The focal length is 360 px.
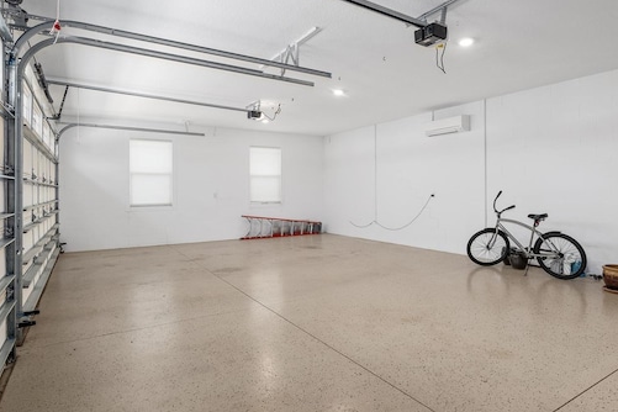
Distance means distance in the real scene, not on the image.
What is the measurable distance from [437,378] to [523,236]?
4141 mm

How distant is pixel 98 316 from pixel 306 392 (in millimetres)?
2406

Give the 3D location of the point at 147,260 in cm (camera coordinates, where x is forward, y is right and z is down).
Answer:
(631, -275, 93)

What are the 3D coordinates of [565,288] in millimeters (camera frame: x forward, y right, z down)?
(4238, 3071, 977)

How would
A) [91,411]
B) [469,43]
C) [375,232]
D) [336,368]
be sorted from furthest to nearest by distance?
[375,232] → [469,43] → [336,368] → [91,411]

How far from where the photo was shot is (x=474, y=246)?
236 inches

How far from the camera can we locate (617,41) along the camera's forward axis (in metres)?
3.61

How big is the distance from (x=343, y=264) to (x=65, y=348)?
382cm

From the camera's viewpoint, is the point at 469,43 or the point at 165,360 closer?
the point at 165,360

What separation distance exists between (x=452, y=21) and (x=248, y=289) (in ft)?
11.7

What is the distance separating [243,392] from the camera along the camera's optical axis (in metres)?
2.14

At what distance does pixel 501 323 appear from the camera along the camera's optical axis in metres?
3.12

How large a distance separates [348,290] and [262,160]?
19.2ft

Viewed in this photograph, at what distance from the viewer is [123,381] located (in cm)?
231

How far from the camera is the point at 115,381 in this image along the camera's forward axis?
231cm

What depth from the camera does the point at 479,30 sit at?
3369 millimetres

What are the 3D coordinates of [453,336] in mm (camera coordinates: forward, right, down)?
(2882, 1157, 1036)

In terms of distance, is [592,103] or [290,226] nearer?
[592,103]

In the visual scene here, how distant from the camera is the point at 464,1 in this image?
9.41ft

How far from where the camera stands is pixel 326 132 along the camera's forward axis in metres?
9.57

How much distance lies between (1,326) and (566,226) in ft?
20.6

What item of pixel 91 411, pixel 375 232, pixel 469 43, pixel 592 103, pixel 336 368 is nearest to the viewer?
pixel 91 411

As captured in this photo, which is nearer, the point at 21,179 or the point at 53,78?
the point at 21,179
